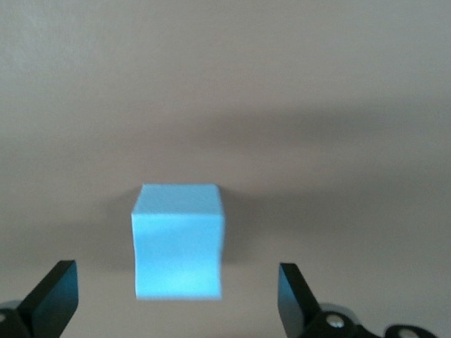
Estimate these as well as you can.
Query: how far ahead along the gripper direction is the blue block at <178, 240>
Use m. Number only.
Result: 0.055
